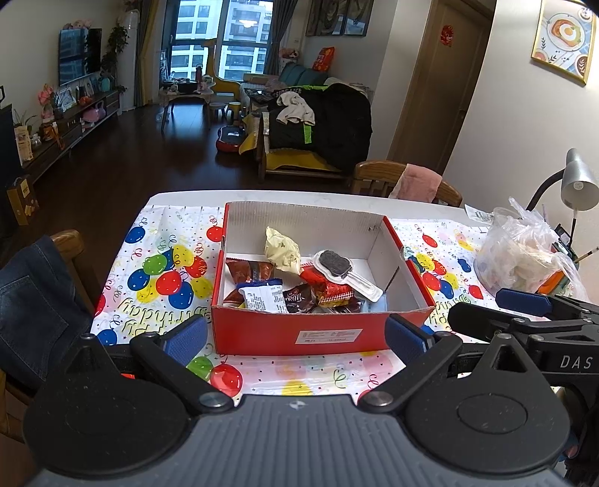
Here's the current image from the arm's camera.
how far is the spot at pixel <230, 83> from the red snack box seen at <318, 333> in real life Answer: That's roughly 4.55m.
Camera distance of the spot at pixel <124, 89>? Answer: Roughly 3.20m.
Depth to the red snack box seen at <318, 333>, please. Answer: Looks like 0.33m.
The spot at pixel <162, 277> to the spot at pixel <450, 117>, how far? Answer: roughly 2.81m
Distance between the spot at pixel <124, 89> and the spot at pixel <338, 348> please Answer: Around 4.71m, point to point.
